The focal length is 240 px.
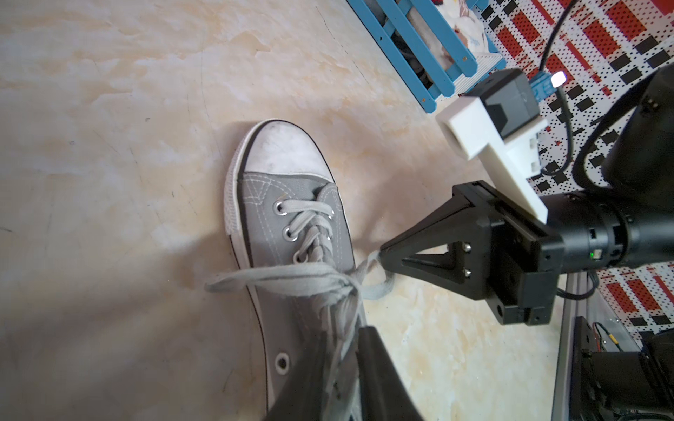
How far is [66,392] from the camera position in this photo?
101 millimetres

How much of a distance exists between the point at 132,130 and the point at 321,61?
23.7 cm

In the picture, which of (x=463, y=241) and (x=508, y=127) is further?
(x=463, y=241)

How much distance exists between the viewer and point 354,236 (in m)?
0.223

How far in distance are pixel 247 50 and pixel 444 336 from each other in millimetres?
338

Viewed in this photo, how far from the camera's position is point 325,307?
0.112 m

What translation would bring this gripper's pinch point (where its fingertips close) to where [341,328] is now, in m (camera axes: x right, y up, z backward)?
(0.000, 0.001, -0.007)

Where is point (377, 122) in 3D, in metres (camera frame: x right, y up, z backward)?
(0.052, 0.111, -0.329)

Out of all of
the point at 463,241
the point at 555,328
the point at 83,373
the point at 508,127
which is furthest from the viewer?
the point at 555,328

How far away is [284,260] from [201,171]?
0.298ft

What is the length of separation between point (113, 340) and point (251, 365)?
6.8 centimetres

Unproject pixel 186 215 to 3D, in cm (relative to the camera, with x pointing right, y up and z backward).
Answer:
(-9.9, -0.5, -15.3)

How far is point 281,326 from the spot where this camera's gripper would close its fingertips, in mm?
39

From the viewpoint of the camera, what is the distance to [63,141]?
0.439 feet

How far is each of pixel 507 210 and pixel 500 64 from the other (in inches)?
22.82

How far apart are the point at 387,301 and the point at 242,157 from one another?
0.163 m

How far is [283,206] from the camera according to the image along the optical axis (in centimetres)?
14.8

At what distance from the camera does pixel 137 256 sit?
13.1 centimetres

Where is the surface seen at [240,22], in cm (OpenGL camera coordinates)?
(-11.0, 18.9, -25.9)

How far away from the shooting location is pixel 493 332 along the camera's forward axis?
0.279 meters

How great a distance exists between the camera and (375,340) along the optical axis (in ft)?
0.273

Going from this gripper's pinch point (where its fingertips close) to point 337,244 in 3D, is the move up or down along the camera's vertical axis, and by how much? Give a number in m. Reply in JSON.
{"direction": "up", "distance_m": 0.027}

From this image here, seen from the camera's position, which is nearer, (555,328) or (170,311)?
(170,311)

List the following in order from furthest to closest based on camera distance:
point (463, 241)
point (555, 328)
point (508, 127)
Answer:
point (555, 328)
point (463, 241)
point (508, 127)

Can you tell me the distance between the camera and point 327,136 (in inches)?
10.19

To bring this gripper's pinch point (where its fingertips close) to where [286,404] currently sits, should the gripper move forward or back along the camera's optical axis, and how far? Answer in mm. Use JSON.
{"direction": "back", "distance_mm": 36}
